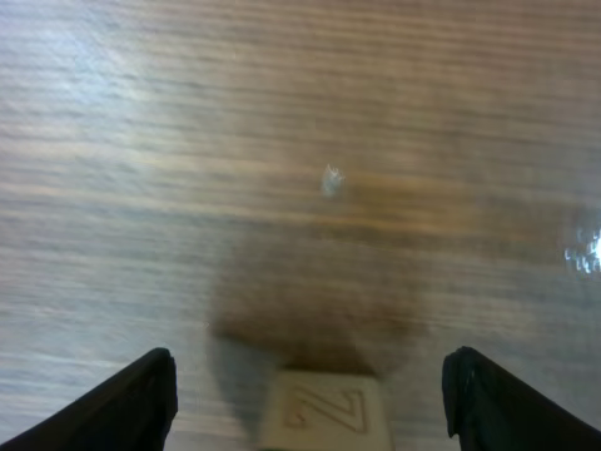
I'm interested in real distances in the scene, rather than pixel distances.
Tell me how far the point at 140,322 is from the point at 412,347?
0.07 meters

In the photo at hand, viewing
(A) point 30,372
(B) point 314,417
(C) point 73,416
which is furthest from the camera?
(A) point 30,372

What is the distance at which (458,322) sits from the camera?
0.349 feet

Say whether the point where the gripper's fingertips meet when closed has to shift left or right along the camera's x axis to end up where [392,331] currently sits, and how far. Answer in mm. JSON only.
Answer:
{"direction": "right", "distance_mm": 22}

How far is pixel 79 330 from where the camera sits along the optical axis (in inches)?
4.54

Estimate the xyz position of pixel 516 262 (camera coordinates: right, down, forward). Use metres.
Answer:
(0.056, 0.010, 0.102)

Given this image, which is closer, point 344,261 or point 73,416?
point 73,416

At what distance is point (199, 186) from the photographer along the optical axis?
0.10 meters

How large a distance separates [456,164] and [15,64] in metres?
0.11

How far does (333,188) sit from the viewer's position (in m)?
0.10

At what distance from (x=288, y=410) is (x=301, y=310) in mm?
25

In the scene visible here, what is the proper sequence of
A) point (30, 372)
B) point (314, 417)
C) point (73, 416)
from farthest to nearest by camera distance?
1. point (30, 372)
2. point (314, 417)
3. point (73, 416)

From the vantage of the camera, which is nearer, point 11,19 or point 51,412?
point 11,19

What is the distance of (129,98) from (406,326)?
0.09 m

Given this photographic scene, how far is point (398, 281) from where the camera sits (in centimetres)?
10.6

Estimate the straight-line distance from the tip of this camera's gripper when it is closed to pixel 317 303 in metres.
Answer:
0.02

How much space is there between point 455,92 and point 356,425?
0.08 m

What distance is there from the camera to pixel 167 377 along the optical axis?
0.305ft

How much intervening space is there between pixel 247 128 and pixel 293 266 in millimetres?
37

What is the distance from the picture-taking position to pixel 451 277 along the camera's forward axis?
10.4 centimetres

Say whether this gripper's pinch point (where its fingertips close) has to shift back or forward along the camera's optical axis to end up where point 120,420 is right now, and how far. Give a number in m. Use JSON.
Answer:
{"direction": "back", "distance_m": 0.023}

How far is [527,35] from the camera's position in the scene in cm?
9.2

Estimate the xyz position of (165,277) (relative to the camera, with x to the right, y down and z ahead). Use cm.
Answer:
(-3.6, 1.4, 11.0)

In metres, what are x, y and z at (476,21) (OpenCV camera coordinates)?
(0.041, -0.047, 0.093)

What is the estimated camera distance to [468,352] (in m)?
0.09

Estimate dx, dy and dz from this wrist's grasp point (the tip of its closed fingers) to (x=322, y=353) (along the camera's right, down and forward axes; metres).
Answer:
(0.003, 0.001, 0.016)

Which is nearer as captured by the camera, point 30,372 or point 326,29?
point 326,29
